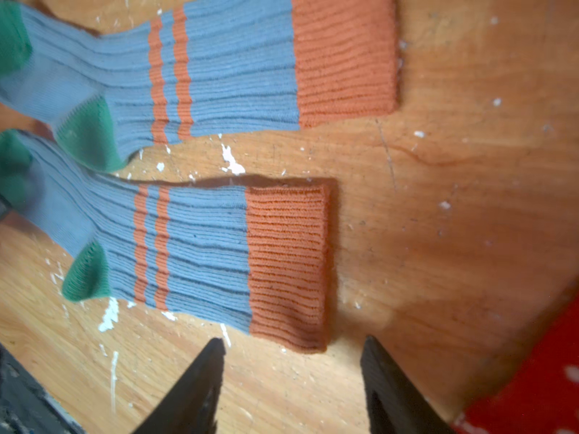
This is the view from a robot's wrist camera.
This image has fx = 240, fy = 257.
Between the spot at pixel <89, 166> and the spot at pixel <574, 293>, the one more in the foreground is the spot at pixel <574, 293>.
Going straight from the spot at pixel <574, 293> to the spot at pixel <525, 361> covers 3 centimeters.
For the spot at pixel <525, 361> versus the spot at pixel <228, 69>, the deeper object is the spot at pixel <228, 69>.
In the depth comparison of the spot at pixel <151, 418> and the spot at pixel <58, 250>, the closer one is the spot at pixel <151, 418>.
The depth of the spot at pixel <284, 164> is 12 centimeters.
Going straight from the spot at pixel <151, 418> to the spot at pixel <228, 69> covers 13 centimeters.
